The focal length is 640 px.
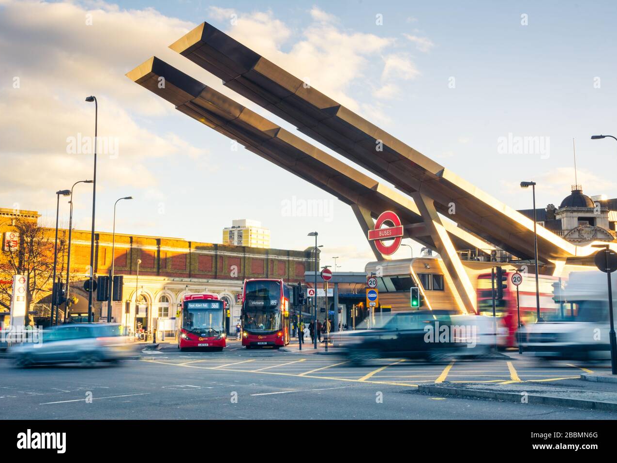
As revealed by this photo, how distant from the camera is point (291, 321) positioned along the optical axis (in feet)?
226

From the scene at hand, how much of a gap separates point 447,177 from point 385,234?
7.80m

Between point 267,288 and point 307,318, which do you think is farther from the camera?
point 307,318

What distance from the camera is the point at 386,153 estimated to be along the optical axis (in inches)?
1555

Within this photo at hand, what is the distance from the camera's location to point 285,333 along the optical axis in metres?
37.9

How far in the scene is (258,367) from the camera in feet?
69.6

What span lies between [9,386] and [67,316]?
87.0 feet

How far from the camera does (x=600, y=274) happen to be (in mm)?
21753

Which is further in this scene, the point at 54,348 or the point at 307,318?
the point at 307,318

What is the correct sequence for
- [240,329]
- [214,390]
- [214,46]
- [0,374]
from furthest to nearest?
[240,329] → [214,46] → [0,374] → [214,390]

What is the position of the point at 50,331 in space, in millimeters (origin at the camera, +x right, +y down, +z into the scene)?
(-8566, 3312, 21250)

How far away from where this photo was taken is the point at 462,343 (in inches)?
878

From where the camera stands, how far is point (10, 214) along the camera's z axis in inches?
2368

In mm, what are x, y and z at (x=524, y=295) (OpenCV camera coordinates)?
(12708, 3766, 37711)

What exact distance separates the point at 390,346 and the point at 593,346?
631 centimetres

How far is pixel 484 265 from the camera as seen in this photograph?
1890 inches

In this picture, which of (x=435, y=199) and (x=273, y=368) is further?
(x=435, y=199)

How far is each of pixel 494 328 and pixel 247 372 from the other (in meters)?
10.4

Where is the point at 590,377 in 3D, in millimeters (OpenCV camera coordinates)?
(6542, 3383, 14887)

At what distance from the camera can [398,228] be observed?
45012 millimetres

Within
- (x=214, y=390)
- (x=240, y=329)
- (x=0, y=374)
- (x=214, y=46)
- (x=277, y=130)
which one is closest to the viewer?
(x=214, y=390)

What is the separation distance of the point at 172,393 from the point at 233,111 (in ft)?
92.9
